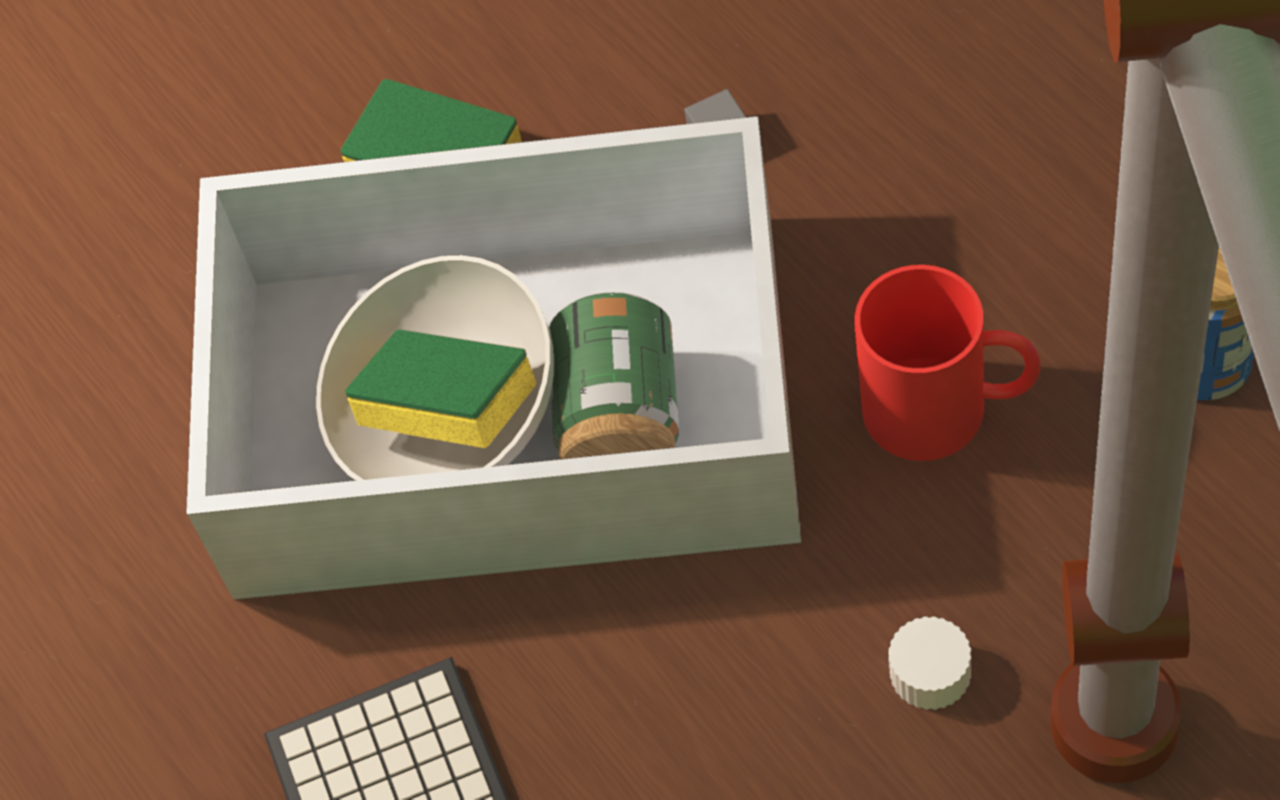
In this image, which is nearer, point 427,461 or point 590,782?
point 590,782

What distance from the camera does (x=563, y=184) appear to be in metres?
1.828

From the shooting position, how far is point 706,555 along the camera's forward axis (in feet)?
5.782

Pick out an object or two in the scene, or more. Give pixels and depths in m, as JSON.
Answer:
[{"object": "cap", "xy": [930, 663], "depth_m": 1.673}, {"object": "mug", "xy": [927, 336], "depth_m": 1.793}]

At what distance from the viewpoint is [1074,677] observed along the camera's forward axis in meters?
1.650

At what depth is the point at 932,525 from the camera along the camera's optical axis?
175.5 centimetres

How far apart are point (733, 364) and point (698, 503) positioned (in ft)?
0.514

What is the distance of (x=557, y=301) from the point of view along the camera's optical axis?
6.153 ft

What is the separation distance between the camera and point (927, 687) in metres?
1.665

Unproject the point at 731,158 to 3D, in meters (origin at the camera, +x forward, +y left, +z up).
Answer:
(1.812, -0.062, 0.163)

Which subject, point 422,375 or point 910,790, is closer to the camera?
point 910,790

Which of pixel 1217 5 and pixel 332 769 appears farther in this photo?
pixel 332 769

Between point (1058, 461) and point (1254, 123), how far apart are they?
2.566 feet

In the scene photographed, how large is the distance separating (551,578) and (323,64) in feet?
1.573

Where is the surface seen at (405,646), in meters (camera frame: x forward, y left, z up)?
(1.753, 0.154, -0.161)

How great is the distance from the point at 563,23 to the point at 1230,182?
1.055 m

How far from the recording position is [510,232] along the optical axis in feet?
6.145

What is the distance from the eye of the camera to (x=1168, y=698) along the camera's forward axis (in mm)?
1636
